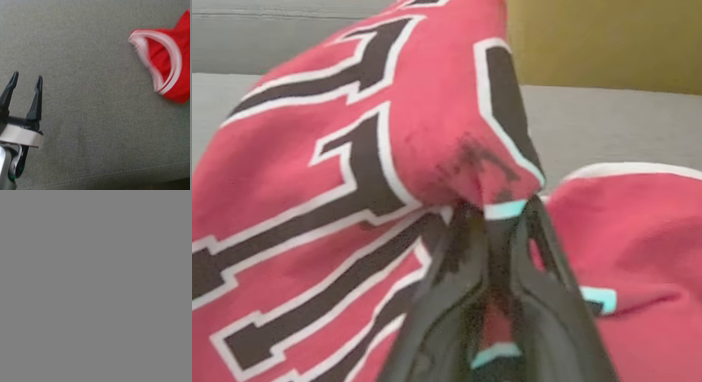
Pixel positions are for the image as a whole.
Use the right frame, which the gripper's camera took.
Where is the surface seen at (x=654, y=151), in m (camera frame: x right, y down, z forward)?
(0.137, -0.026, 0.323)

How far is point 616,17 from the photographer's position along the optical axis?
440 mm

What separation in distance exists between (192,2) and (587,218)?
0.481 metres

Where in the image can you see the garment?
[411,108]

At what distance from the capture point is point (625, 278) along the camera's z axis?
0.184 metres

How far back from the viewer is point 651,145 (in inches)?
12.96

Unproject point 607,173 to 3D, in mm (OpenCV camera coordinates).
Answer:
(69, -8, 214)

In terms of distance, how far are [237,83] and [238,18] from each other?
18.4cm

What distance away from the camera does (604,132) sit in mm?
337

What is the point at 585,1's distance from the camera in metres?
0.435

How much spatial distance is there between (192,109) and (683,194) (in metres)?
0.300

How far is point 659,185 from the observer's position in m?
0.209

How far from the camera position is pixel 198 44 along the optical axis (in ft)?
1.704

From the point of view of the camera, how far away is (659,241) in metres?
0.194
